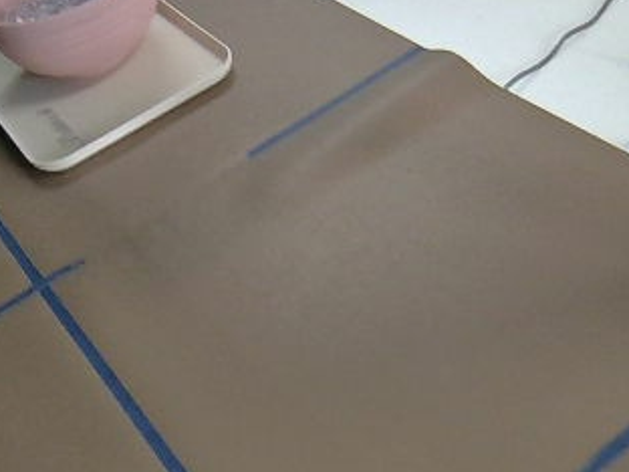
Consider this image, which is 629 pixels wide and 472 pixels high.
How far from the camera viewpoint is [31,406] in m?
0.644

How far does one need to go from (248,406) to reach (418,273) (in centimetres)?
15.5

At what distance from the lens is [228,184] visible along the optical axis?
0.780m

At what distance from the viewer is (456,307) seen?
63.4 cm

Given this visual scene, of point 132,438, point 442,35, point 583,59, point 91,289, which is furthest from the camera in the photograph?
point 442,35

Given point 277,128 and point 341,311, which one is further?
point 277,128

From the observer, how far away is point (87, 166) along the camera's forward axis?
842mm

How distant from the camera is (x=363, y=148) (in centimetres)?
77.9

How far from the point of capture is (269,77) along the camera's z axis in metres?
0.885

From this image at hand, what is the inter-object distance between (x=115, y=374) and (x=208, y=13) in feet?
1.566

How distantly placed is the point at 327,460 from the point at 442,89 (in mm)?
374

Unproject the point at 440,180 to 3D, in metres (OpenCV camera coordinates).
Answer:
(0.096, -0.042, 0.731)

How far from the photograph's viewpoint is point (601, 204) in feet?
2.222

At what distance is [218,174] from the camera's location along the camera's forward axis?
31.27 inches

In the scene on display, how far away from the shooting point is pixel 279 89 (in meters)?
0.864

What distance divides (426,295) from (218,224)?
0.620 ft

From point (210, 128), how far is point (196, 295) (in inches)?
8.17

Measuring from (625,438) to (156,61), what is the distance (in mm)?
600

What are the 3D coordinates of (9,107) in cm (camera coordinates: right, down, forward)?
(-31.0, -13.0, 93.9)

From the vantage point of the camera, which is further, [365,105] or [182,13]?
[182,13]

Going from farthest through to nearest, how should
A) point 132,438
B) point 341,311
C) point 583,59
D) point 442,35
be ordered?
point 442,35
point 583,59
point 341,311
point 132,438

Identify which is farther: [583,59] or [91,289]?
[583,59]

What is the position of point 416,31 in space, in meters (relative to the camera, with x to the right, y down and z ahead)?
(0.112, -0.227, 1.071)
